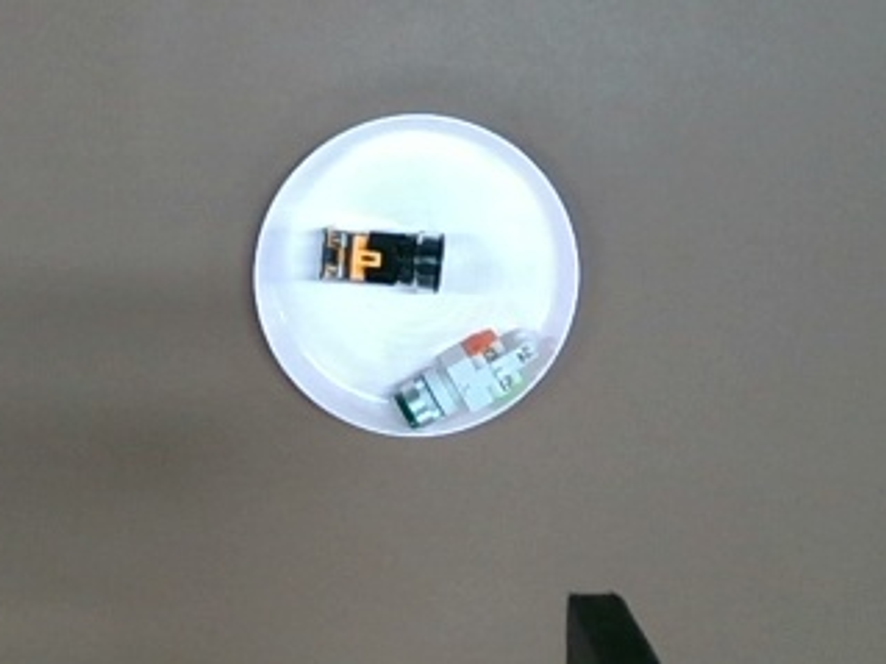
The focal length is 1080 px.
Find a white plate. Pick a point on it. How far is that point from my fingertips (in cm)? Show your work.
Where the fingertips would meet: pixel (249, 618), depth: about 16.4 cm
White plate: pixel (404, 173), depth: about 61.9 cm
Forward = object depth - fingertip depth = 61.9 - 16.4 = 45.5 cm
Right of the fingertips: about 5.9 cm
Down from the fingertips: about -9.0 cm
Total distance = sqrt(forward^2 + right^2 + down^2) = sqrt(45.5^2 + 5.9^2 + (-9.0)^2) = 46.8 cm
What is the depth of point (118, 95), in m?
0.619
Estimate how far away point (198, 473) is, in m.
0.639
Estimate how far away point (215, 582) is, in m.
0.645
